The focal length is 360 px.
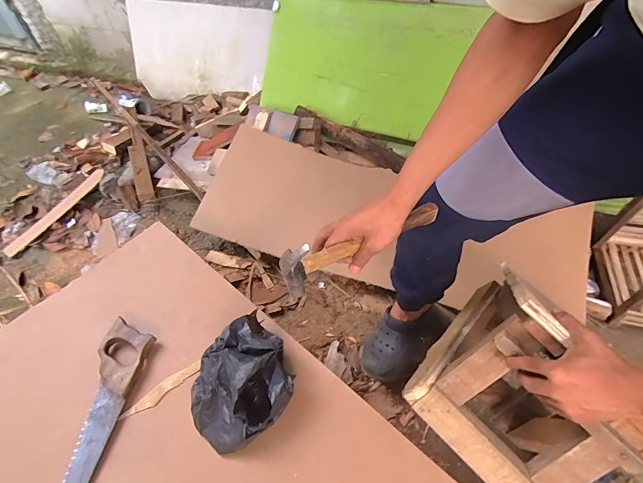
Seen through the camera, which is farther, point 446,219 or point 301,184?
point 301,184

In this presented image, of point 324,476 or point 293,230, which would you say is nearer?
point 324,476

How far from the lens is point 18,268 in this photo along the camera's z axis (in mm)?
1244

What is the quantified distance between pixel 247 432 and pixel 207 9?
176.6 centimetres

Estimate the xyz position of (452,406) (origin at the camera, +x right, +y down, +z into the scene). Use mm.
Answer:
(209, 262, 573)

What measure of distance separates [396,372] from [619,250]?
2.867 feet

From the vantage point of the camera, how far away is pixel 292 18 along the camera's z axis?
134.6 cm

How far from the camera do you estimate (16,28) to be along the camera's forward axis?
1.95 m

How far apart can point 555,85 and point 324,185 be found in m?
0.90

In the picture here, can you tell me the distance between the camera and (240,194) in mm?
1270

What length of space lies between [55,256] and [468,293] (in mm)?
1389

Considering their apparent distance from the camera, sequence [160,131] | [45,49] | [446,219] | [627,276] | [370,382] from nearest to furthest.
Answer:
[446,219] → [370,382] → [627,276] → [160,131] → [45,49]

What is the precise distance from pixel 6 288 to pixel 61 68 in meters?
1.46

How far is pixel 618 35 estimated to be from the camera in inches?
16.40

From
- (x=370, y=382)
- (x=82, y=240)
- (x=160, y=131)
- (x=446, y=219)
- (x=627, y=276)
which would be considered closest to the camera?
(x=446, y=219)

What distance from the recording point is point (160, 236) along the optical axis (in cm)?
89.7

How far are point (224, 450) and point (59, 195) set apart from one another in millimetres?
1387

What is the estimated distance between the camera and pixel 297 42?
53.64 inches

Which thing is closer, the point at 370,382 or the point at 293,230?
the point at 370,382

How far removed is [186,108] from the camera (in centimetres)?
183.5

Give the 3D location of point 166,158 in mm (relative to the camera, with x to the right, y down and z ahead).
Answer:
(-616, -327, 1435)

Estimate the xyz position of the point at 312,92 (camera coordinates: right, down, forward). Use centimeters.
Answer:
(-3.6, -58.5, 142.0)

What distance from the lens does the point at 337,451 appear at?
577 mm
